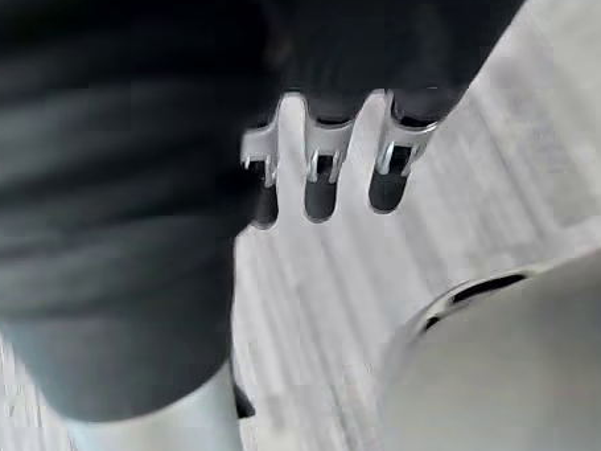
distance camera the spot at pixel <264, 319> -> 75.9 cm
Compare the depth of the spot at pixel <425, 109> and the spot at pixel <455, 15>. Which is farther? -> The spot at pixel <425, 109>
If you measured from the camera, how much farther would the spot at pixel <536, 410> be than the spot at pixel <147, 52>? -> 12.9 cm
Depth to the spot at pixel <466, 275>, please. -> 59.1 cm
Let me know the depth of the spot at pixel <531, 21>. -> 62.4 cm
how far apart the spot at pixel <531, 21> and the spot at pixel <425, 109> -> 64.4 cm
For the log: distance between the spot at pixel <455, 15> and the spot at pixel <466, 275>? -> 57.0 cm
